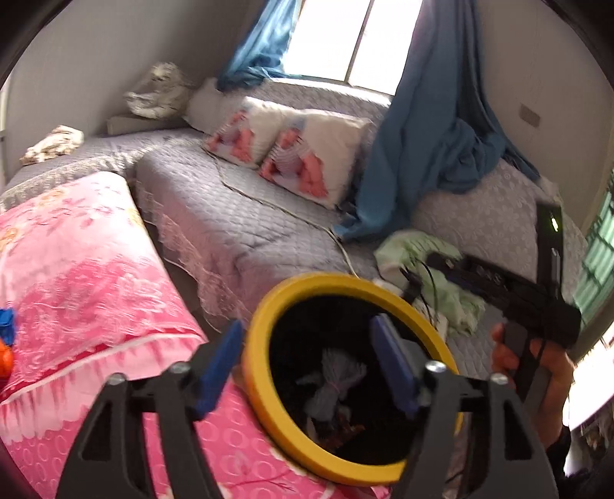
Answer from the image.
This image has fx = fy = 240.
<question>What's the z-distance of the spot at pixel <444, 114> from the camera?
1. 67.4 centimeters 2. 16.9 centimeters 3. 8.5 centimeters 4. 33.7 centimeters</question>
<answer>1.</answer>
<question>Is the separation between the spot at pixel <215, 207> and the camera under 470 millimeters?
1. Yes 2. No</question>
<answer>2.</answer>
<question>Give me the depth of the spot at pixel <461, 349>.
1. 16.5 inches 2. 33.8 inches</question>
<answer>1.</answer>
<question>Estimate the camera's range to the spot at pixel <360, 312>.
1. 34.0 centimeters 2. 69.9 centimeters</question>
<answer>1.</answer>
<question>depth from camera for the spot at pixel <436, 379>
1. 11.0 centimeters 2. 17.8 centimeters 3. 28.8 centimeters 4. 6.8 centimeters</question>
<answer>4.</answer>
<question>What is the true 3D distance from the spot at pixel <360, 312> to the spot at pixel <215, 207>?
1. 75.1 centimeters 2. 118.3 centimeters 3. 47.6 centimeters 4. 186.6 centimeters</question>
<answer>3.</answer>
